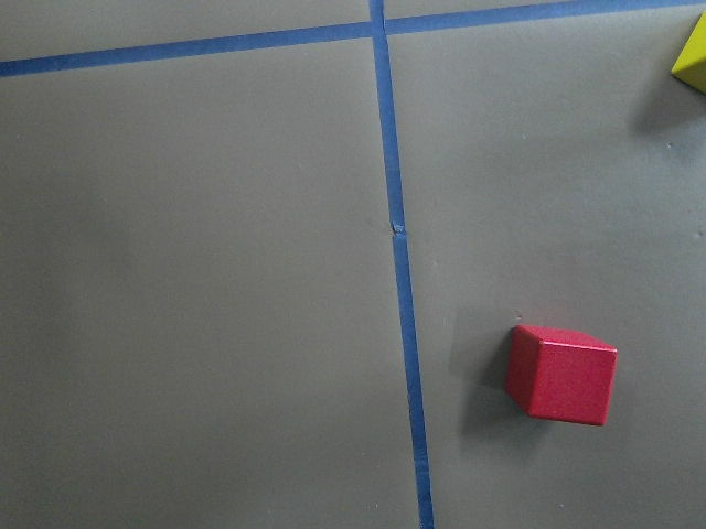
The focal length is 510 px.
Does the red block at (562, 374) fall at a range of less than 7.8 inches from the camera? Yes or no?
No

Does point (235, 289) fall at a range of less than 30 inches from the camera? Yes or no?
Yes

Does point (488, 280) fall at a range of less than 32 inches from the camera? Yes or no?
Yes

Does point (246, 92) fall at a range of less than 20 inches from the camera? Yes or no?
Yes

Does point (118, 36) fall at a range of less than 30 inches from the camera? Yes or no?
Yes

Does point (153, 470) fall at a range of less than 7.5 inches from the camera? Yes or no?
No

